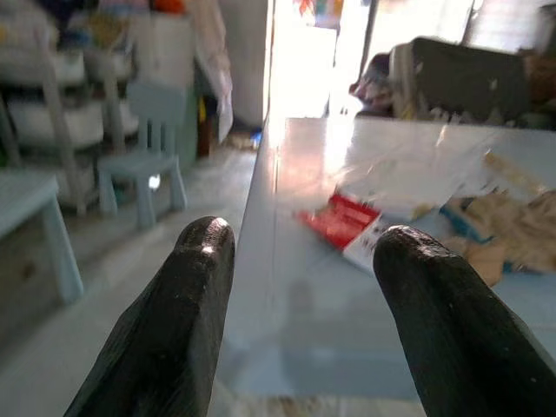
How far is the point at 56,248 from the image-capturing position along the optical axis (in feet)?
3.588

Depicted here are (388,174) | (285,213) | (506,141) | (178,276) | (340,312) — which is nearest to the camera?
(178,276)

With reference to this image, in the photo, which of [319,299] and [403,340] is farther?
[319,299]

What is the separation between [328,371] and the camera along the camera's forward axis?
21.2 centimetres

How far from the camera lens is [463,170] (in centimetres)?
46.6

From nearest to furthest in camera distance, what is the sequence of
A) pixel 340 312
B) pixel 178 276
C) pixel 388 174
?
pixel 178 276 < pixel 340 312 < pixel 388 174

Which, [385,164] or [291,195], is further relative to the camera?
[385,164]

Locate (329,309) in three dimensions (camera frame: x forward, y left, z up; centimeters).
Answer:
(24.3, -3.4, -7.1)

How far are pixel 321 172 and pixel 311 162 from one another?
0.043 metres

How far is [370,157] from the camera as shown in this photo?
591mm

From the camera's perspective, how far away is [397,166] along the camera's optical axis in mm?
514

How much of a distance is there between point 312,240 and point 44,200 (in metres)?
0.933

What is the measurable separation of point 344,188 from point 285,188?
0.072 metres

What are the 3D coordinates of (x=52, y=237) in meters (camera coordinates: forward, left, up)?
(1.074, 0.691, -0.096)

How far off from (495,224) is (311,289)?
205 millimetres

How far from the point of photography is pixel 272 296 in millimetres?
252

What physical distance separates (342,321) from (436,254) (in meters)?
0.166

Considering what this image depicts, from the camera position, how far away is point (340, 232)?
321mm

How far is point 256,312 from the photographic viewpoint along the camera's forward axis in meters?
0.235

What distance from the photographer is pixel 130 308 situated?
69mm

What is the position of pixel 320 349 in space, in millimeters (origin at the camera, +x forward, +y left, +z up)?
(209, -24, -85)

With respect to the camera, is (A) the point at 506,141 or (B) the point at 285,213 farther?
(A) the point at 506,141

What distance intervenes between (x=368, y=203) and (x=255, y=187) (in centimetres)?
13.6
